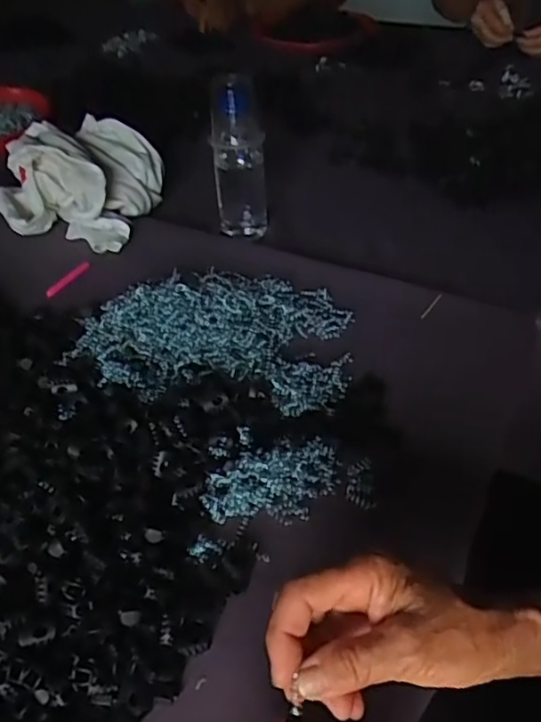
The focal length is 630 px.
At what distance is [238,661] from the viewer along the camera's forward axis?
0.397 meters

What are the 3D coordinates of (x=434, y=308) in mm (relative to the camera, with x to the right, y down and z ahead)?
(168, -54, 640)

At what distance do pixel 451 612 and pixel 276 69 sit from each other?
1010mm

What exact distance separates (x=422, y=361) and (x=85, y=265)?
1.274 feet

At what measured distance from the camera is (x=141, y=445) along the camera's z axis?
19.09 inches

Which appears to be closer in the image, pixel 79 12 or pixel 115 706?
pixel 115 706

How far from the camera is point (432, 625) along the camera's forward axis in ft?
0.945

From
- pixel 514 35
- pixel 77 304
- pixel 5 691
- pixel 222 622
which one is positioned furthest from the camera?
pixel 514 35

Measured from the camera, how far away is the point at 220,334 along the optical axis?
1.973 ft

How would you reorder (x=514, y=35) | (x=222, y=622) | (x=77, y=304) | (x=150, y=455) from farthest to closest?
(x=514, y=35), (x=77, y=304), (x=150, y=455), (x=222, y=622)

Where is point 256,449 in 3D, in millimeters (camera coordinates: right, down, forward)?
(-11, 69, 493)

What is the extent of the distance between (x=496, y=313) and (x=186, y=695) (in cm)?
46.6

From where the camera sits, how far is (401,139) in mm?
911

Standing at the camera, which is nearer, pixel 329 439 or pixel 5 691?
pixel 5 691

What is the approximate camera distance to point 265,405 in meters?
0.530

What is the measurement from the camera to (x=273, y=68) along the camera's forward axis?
42.72 inches

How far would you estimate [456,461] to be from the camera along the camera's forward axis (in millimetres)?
518

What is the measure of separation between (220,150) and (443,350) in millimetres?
331

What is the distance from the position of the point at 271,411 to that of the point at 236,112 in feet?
1.139

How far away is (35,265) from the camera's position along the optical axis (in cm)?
70.3

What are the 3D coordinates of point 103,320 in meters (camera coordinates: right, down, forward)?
(-0.163, -0.040, 0.613)

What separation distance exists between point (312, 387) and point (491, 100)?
785 millimetres

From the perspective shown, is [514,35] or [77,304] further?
[514,35]
